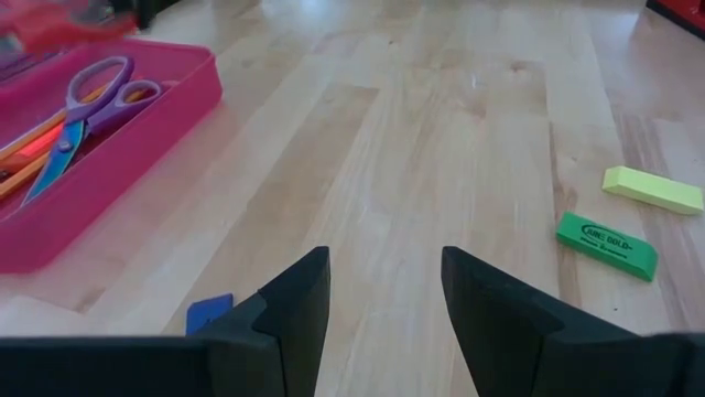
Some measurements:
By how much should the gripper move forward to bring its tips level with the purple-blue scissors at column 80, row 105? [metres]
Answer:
0.202 m.
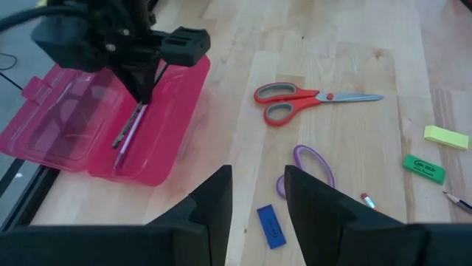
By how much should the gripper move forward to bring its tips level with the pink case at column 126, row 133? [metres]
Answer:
0.253 m.
